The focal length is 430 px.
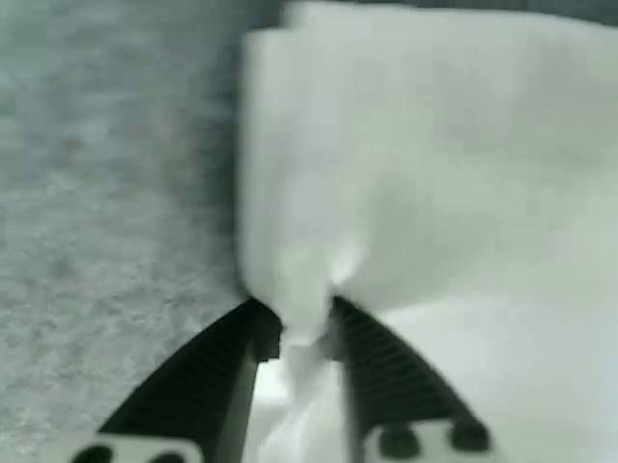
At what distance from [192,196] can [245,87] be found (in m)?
0.025

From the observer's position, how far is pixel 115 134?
0.258ft

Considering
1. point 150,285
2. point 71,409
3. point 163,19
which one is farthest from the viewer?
point 71,409

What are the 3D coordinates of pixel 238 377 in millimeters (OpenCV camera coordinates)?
(-15, 32, 97)

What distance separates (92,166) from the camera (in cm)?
8.2

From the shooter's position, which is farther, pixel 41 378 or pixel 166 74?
pixel 41 378

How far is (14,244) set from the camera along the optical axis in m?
0.092

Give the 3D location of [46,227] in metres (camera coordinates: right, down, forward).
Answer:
(-0.053, -0.001, 0.090)

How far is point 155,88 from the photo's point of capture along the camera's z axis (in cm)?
7.4

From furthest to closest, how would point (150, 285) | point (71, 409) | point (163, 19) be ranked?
point (71, 409), point (150, 285), point (163, 19)

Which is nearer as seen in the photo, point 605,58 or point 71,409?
point 605,58

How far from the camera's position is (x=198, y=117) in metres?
0.078

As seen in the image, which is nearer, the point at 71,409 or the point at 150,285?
the point at 150,285

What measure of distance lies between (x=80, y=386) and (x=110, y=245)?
0.176 feet

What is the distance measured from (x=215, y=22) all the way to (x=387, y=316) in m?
0.086

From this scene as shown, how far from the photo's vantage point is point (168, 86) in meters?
0.074

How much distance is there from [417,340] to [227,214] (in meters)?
0.071

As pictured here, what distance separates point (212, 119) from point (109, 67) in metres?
0.018

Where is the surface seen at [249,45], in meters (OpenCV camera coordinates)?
(-0.010, -0.031, 0.072)

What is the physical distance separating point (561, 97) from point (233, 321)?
88 mm

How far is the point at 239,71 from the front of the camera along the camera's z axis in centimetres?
7.4

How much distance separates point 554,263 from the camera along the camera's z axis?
11.5 centimetres

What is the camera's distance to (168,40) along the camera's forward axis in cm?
7.0
